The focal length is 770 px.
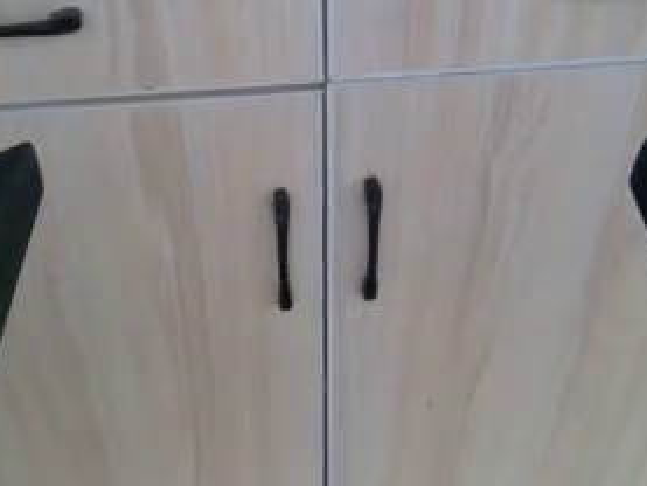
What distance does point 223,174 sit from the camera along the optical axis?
566mm

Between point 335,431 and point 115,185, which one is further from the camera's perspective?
point 335,431

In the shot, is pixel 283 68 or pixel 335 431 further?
pixel 335 431

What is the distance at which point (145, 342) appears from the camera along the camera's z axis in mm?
682

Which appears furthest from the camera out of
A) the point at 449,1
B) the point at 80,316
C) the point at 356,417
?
the point at 356,417

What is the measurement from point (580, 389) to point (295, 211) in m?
0.403

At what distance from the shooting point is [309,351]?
0.720 m

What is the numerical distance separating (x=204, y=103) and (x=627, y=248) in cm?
39.5

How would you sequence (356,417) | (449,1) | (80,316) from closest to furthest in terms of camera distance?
(449,1) < (80,316) < (356,417)

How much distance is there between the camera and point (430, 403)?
2.626 ft

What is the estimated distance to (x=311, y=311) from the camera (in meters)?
0.685

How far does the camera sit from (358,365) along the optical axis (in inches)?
29.25

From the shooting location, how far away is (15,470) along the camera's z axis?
805 millimetres

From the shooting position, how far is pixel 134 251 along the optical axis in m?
0.612

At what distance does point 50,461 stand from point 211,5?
1.790ft

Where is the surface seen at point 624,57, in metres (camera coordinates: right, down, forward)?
(0.208, -0.129, 0.535)

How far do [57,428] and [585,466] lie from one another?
604mm

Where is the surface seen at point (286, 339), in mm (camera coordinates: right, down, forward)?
(-36, 89, 707)

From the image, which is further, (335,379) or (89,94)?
(335,379)

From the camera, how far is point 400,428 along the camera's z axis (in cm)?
82.9

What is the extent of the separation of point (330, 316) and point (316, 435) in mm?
182

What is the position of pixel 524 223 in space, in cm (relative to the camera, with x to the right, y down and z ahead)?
(16.5, -1.6, 64.3)

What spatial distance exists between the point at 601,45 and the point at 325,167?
210 mm
